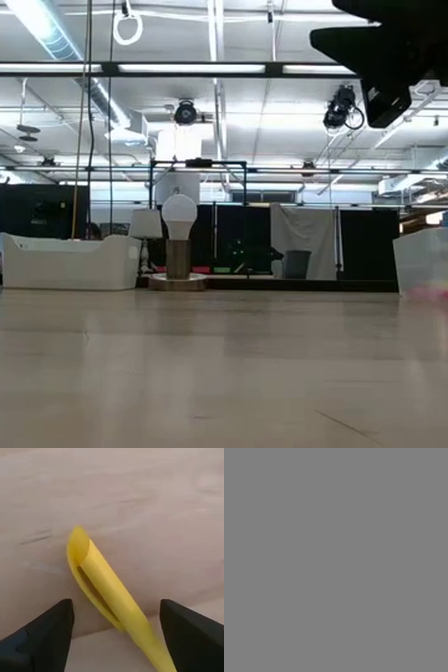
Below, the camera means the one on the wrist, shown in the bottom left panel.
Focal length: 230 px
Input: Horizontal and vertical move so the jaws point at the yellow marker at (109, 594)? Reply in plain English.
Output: 5 mm to the left and 14 mm up to line up with the yellow marker at (109, 594).
